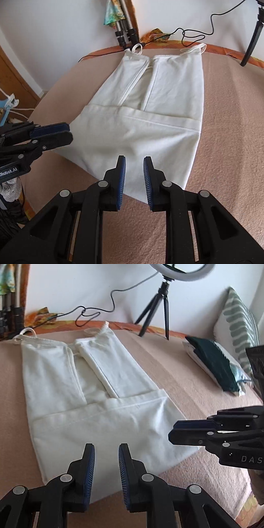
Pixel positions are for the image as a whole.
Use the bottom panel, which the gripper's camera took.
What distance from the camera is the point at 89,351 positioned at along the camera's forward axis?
0.887 ft

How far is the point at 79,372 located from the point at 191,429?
0.182m

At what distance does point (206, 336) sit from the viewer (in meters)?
0.834

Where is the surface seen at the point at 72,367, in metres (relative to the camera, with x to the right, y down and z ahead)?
(-0.094, -0.047, 0.237)

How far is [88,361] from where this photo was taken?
0.256 metres

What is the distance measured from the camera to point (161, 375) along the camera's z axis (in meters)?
0.318

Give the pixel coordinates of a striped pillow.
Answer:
(239, 320)

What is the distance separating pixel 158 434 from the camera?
7.84 inches

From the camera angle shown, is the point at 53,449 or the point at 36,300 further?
the point at 36,300

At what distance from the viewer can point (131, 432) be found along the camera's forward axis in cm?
18.8

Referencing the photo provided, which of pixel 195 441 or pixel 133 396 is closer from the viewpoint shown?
pixel 195 441

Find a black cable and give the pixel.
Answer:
[84, 312]

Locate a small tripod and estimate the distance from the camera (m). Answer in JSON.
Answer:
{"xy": [163, 291], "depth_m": 0.400}

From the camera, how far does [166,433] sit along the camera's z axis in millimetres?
205

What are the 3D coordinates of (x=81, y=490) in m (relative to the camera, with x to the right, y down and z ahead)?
(-0.023, 0.047, 0.064)

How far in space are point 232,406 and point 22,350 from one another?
0.494 m

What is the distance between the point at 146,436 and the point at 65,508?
145 mm

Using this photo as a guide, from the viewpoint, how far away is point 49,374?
0.688 feet

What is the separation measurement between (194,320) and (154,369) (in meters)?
0.566

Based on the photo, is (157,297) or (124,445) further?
(157,297)
